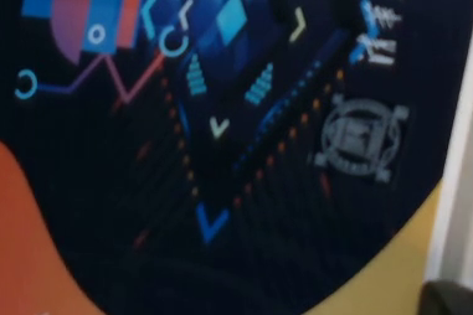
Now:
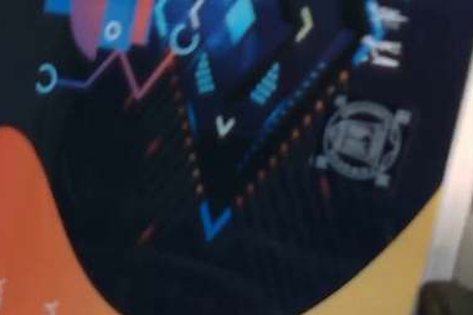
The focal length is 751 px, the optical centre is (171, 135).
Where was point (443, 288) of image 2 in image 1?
on the gripper
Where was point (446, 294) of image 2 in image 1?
on the gripper
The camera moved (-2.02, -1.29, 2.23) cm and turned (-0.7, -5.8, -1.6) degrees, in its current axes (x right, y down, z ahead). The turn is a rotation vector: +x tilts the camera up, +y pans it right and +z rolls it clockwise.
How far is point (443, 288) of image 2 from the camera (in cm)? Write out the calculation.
Same point in image 1: it moves with the camera, so can't triangulate
Estimated depth ≈ 11.1 cm
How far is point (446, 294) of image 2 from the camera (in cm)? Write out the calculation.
Same point in image 1: it moves with the camera, so can't triangulate
Estimated depth ≈ 10.9 cm
